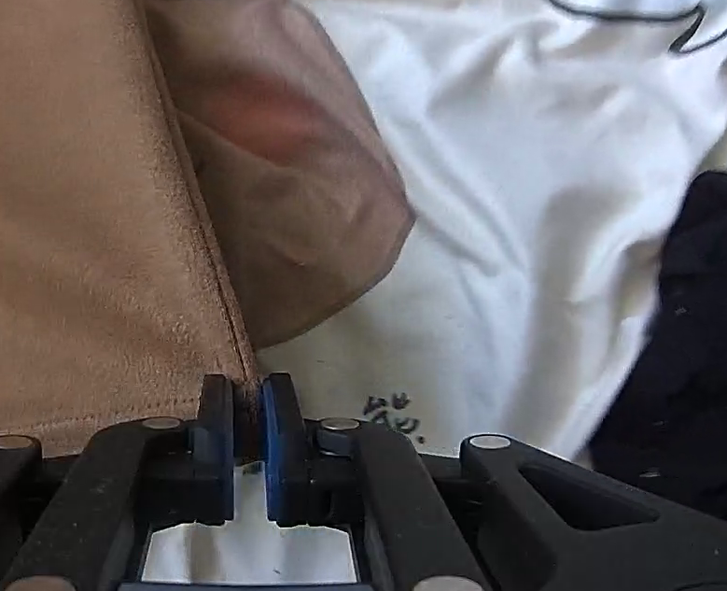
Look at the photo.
depth to the spot at pixel (449,243): 23 cm
depth reading for the spot at pixel (294,39): 23 cm
depth to the spot at pixel (624,323): 24 cm
the spot at pixel (419,401) depth value: 24 cm
estimated depth of the spot at pixel (692,429): 24 cm
distance camera to the spot at pixel (237,248): 24 cm
